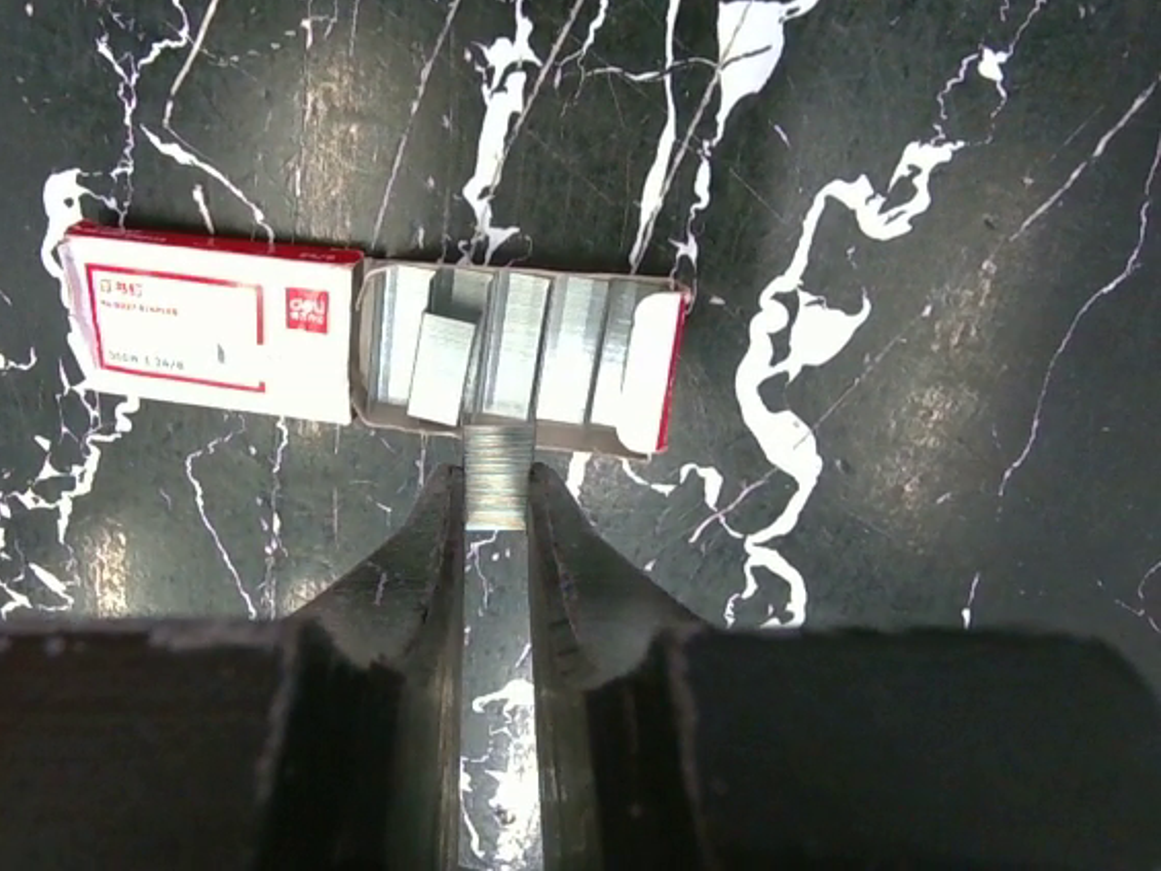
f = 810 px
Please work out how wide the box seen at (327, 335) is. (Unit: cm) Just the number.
3.8
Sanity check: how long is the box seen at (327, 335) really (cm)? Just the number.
14.0
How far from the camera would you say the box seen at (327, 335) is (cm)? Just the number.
18.1
